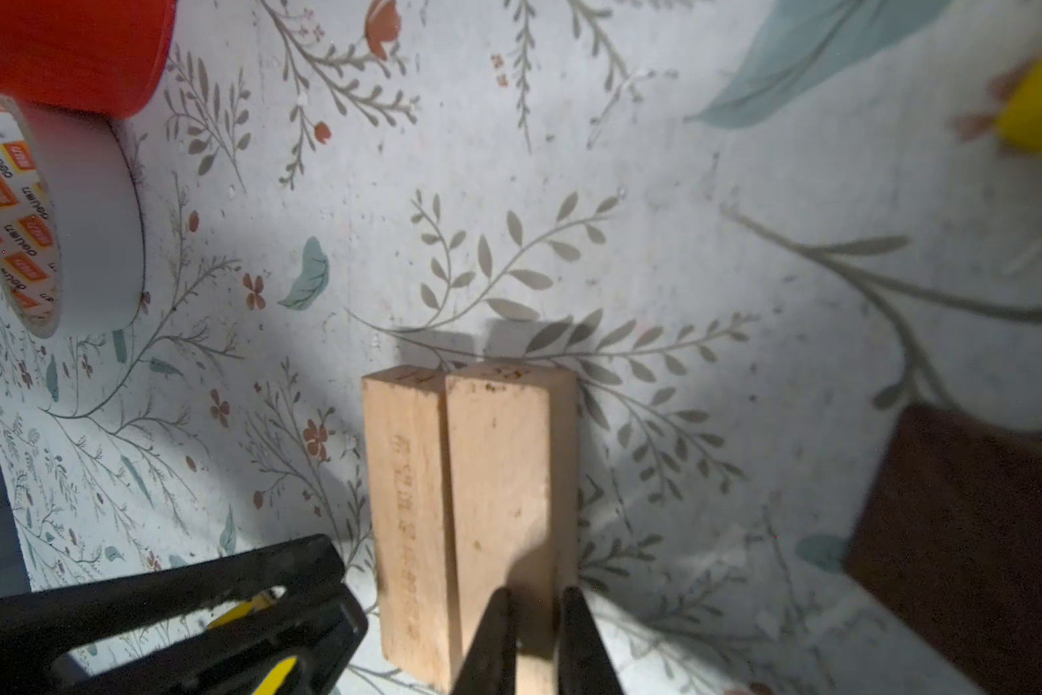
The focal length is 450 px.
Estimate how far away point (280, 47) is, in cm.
12.0
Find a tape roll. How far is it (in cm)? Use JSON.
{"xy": [57, 207], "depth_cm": 15.4}
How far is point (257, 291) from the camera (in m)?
0.145
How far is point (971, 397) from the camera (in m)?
0.064
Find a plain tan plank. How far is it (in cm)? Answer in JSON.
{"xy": [511, 405], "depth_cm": 8.5}
